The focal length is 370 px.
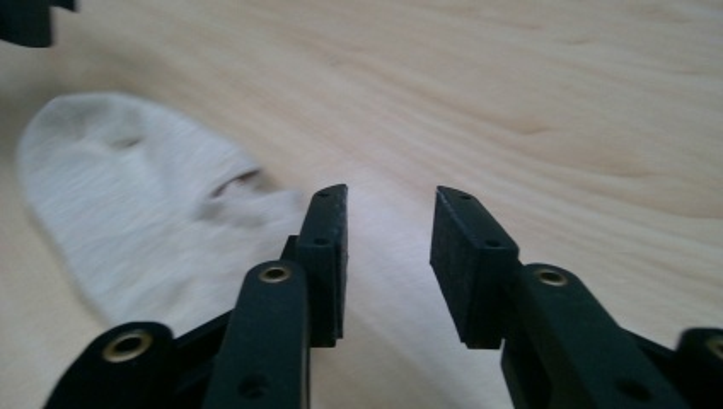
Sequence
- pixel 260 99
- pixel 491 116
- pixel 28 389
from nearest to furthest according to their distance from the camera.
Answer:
pixel 28 389, pixel 491 116, pixel 260 99

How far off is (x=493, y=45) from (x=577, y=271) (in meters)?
0.167

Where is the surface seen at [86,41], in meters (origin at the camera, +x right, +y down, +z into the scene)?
(-0.211, -0.125, 0.282)

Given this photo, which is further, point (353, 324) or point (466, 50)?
point (466, 50)

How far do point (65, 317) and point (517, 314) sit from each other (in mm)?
170

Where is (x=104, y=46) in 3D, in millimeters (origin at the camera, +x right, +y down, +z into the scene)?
(-192, -118, 276)

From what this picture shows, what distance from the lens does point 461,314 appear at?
81 millimetres

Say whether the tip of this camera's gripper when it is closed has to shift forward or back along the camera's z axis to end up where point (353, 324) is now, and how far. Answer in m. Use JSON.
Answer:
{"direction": "forward", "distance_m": 0.028}

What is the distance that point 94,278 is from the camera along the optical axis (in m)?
0.158

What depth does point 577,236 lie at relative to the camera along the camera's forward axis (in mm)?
157

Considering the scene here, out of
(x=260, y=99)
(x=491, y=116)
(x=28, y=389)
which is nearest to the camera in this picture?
(x=28, y=389)

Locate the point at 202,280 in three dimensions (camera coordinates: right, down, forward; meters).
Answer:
(-0.065, 0.031, 0.152)

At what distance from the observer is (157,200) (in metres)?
0.179

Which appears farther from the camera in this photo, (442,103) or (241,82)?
(241,82)

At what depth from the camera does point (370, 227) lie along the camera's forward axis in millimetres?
166

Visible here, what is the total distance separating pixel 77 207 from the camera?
0.182m

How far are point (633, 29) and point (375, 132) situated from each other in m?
0.199

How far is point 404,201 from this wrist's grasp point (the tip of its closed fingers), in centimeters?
6.2

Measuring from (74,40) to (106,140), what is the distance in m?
0.143

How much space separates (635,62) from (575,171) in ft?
0.359

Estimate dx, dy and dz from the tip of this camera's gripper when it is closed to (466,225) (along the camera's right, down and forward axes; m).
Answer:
(0.014, -0.002, -0.031)

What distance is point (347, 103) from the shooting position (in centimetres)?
21.9

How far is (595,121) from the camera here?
198 millimetres

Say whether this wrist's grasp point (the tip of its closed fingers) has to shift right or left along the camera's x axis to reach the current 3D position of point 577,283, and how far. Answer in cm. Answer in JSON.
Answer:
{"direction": "right", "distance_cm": 3.1}

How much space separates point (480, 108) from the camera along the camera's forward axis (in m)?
0.210

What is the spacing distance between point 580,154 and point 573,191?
1.03 inches

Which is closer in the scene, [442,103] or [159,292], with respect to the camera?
[159,292]
